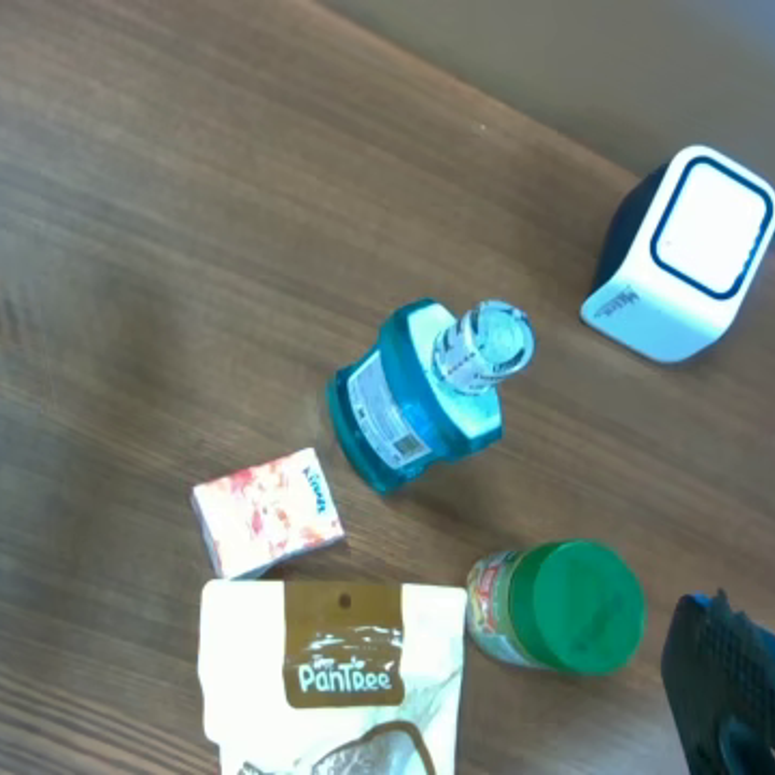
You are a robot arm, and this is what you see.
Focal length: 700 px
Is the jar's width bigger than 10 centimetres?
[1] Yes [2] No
2
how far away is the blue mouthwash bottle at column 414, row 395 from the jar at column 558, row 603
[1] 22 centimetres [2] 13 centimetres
2
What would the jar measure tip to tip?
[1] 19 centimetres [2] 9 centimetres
2
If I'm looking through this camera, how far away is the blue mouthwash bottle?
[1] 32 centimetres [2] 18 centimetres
1
